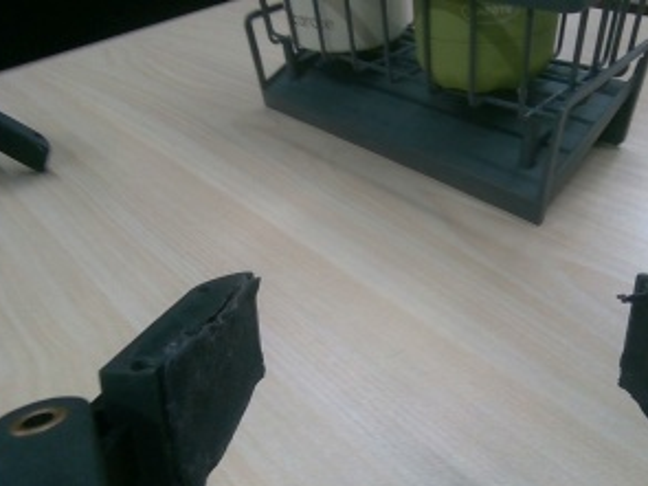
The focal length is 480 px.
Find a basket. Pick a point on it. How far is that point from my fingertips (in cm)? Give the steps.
Where the fingertips would meet: at (434, 291), depth ≈ 11.2 cm
Basket: at (449, 124), depth ≈ 26.8 cm
Forward = object depth - fingertip depth = 26.8 - 11.2 = 15.6 cm
Right of the fingertips ≈ 2.1 cm
Down from the fingertips ≈ -8.5 cm
Total distance = √(forward² + right² + down²) = √(15.6² + 2.1² + (-8.5)²) = 17.9 cm
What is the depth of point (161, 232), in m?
0.25
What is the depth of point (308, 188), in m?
0.27
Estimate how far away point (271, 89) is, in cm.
33.8
